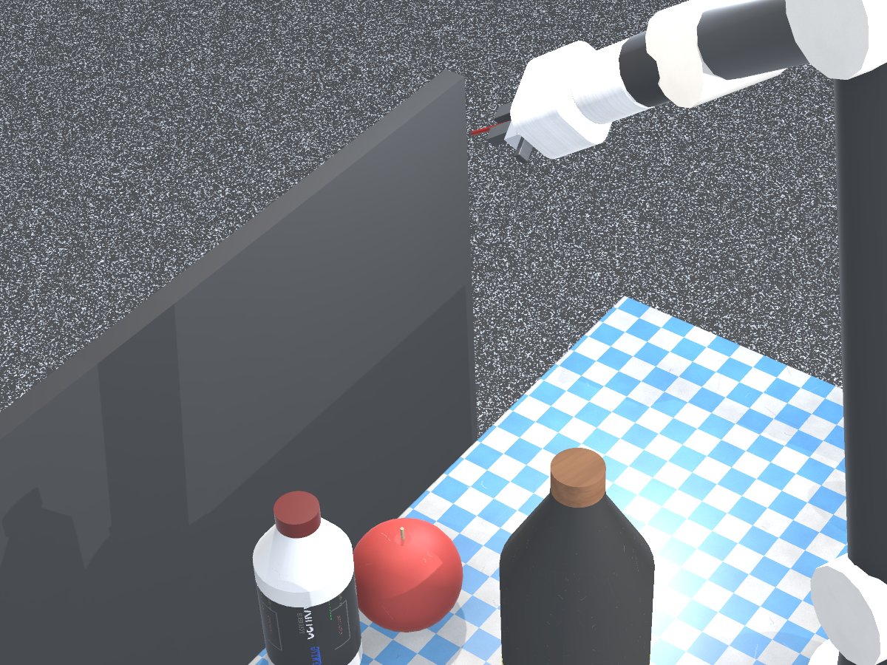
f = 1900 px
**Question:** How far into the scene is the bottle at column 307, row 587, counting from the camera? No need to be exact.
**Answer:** About 124 centimetres.

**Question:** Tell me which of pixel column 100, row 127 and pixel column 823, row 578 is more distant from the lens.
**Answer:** Pixel column 100, row 127.

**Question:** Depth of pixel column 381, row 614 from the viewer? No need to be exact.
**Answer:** About 130 centimetres.

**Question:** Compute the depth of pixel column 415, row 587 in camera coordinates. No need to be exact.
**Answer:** About 129 centimetres.

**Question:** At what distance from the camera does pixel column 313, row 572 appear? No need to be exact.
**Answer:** About 124 centimetres.

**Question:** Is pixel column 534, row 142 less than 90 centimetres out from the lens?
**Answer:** No.

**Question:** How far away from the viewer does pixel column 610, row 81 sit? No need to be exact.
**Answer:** About 134 centimetres.

